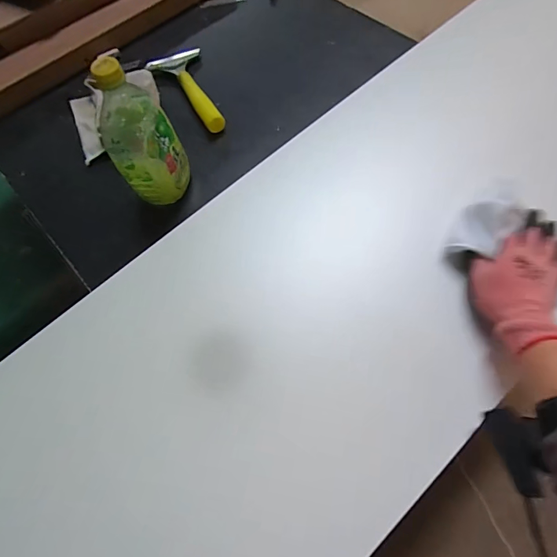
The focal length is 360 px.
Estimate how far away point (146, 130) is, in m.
0.42
